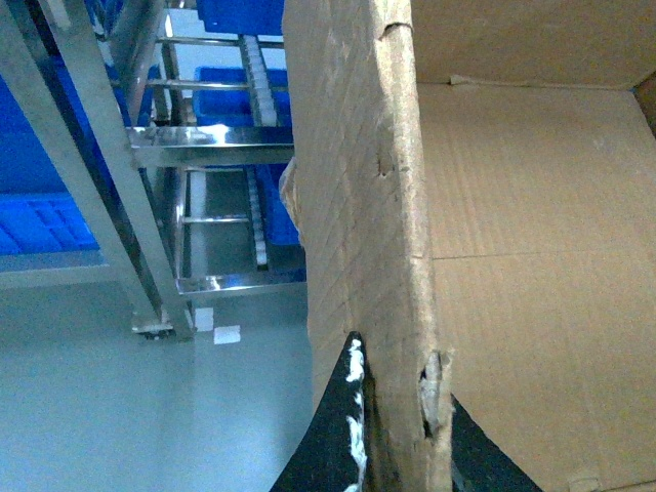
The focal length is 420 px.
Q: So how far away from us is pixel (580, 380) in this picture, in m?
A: I'd estimate 0.266 m.
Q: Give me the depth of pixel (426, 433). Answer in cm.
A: Roughly 6.6 cm.
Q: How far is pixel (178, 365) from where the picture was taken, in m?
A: 0.947 m.
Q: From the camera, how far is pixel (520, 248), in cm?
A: About 29.1 cm from the camera.
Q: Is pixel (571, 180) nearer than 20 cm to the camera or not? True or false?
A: False.
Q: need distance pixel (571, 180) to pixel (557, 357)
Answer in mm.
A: About 141 mm apart.
